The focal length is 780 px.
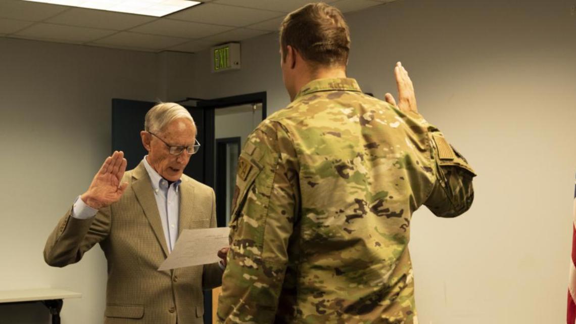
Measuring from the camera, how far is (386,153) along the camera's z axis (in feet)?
5.71

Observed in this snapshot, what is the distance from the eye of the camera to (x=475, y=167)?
15.3ft

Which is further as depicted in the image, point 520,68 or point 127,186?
point 520,68

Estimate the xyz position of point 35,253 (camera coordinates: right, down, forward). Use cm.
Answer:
(-209, 76, 644)

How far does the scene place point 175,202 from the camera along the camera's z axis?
2822 millimetres

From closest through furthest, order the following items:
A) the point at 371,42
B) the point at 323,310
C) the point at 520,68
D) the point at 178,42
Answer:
the point at 323,310 → the point at 520,68 → the point at 371,42 → the point at 178,42

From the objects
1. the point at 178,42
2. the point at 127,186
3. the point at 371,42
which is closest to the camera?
the point at 127,186

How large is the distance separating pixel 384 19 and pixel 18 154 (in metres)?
3.23

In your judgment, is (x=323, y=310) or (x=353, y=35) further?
(x=353, y=35)

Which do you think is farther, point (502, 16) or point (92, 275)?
point (92, 275)

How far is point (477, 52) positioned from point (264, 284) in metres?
3.34

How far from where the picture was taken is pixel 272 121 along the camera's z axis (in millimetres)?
1680

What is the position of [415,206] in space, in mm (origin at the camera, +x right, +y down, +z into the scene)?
(301, 106, 1837)

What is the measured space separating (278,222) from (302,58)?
0.39m

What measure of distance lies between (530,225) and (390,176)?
111 inches

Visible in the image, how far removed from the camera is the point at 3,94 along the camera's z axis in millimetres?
6371

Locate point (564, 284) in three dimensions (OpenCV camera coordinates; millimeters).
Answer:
(1469, 652, 4141)

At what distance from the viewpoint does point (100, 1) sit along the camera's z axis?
519cm

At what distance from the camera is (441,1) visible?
15.8ft

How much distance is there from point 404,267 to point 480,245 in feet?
9.78

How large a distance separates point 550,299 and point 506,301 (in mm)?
301

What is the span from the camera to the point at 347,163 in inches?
66.2

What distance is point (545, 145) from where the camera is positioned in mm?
4230
